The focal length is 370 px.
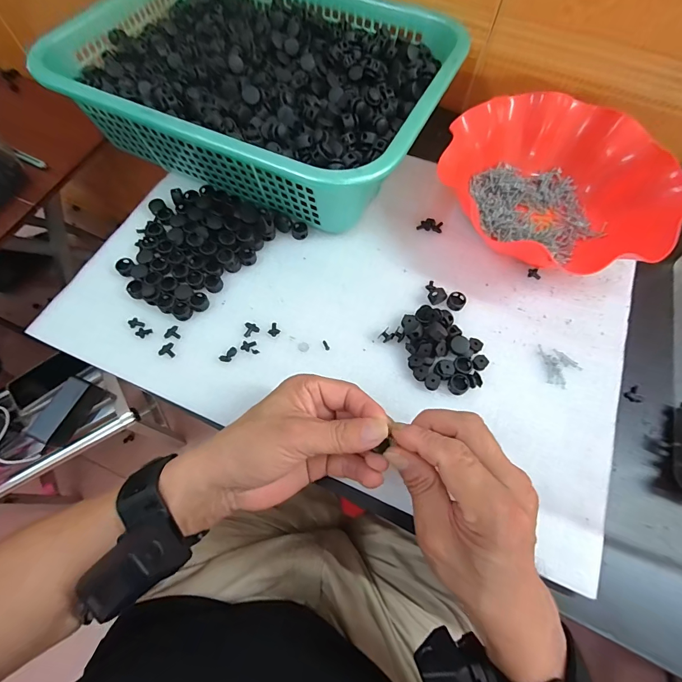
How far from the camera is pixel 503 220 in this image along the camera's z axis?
0.403 meters

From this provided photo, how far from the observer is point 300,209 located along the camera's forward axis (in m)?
0.373

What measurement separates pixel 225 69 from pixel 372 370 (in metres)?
0.358

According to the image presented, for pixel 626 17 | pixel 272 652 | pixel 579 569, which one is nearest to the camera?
pixel 579 569

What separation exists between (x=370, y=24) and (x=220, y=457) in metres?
0.515

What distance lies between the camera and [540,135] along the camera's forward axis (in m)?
0.431

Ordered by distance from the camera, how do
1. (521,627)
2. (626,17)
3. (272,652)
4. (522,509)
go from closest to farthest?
1. (522,509)
2. (521,627)
3. (272,652)
4. (626,17)

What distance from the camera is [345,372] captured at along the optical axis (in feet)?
1.105

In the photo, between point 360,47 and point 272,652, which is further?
point 360,47

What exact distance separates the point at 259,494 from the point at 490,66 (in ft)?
1.781

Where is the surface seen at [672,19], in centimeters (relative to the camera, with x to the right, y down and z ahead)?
(32.6, -31.6, 36.6)

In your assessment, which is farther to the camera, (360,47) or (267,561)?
(360,47)

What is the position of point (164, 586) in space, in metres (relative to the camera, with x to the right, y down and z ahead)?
(-0.177, 0.246, 0.373)

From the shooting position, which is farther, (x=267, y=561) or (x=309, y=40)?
(x=309, y=40)

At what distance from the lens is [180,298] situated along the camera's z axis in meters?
0.355

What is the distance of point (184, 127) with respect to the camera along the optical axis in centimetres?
31.9

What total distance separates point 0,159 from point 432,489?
0.922 m

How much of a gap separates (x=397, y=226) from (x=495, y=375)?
0.621 ft

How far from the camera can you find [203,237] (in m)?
0.377

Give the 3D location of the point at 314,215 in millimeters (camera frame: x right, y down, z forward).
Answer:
(-27, -126, 374)

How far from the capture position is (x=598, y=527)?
0.285 m

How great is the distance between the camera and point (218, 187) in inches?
16.43

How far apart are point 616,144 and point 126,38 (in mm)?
557
